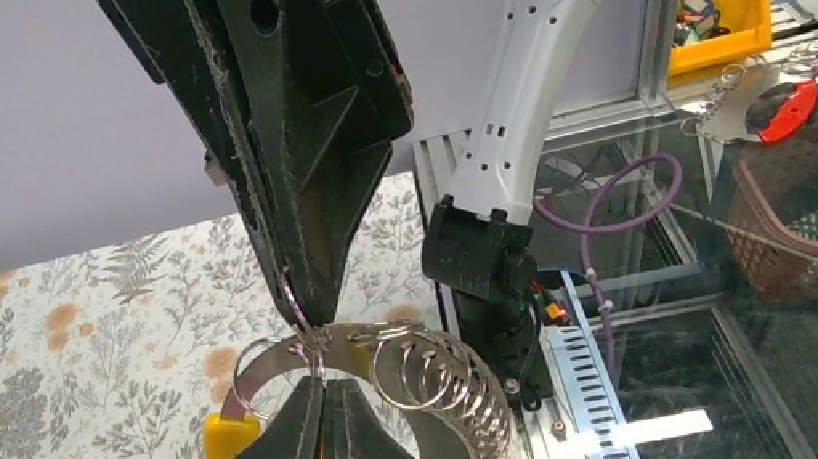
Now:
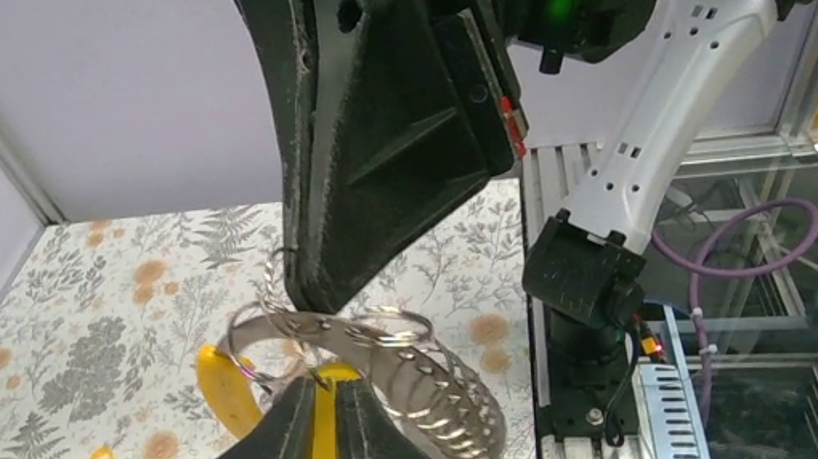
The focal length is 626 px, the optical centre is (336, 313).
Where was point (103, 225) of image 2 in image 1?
[7, 276]
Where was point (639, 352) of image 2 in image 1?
[542, 318]
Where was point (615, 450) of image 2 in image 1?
[534, 414]
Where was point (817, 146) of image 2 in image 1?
[675, 105]
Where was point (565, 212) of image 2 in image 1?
[449, 197]
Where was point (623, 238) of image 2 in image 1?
[504, 214]
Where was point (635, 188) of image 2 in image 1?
[507, 165]
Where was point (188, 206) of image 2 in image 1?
[92, 244]
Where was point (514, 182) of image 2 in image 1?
[408, 174]
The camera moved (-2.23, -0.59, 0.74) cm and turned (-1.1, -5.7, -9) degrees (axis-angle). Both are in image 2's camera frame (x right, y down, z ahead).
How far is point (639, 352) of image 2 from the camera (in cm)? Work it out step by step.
Same point in image 1: (542, 318)
Lens distortion: small
Without the rotation = (542, 318) rotated by (1.1, 5.7, 9) degrees = (611, 344)
Shift in x = 611 - 639 = -28 px
Pixels from centre = 611 - 336 = 275 px
Depth = (focal length · move right - pixels from centre · move ahead) / shift = (626 · (-2.23) - 275 · 0.74) / (-28) = (-1395.98 - 203.5) / (-28) = -1599.48 / (-28) = 57.1 cm
